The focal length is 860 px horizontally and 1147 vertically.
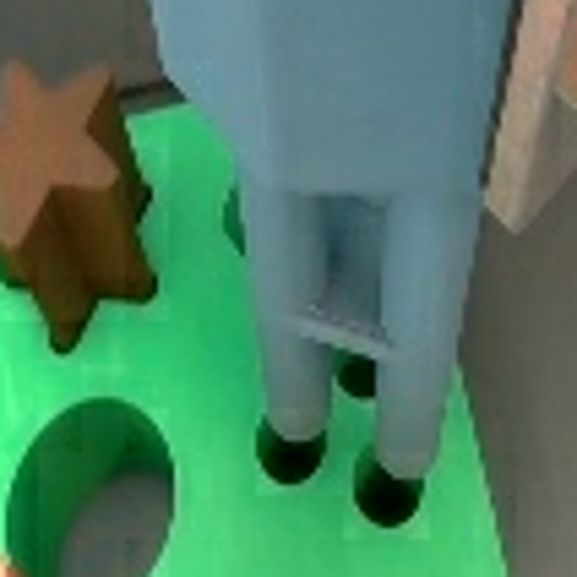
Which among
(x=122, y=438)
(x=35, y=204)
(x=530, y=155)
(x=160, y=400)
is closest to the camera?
(x=530, y=155)

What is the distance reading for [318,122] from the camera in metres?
0.141

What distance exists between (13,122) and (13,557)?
0.102 metres

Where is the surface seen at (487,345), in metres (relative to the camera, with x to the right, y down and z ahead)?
(0.078, 0.016, 0.332)

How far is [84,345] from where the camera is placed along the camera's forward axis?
29.1 centimetres

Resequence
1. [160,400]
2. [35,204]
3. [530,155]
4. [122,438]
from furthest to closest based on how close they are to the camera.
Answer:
[122,438] > [160,400] > [35,204] > [530,155]

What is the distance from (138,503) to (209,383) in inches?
2.22

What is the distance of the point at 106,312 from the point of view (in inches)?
11.62

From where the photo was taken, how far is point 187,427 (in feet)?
0.909

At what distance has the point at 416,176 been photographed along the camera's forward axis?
149mm

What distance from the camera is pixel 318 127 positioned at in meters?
0.141

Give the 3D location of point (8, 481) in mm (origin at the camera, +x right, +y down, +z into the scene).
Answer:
(-88, 45, 276)

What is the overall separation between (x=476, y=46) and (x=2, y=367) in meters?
0.212

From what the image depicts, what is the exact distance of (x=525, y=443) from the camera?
0.315m

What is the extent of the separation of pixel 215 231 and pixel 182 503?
2.92 inches

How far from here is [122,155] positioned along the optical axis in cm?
28.8

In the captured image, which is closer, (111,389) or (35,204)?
(35,204)

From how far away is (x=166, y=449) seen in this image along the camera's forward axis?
284 mm

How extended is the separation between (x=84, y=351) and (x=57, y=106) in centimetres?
6.3

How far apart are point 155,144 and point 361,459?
11.9 centimetres

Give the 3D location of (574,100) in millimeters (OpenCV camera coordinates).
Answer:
(40, -20, 118)

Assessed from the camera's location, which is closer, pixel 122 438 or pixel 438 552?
pixel 438 552

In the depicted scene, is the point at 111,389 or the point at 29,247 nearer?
the point at 29,247
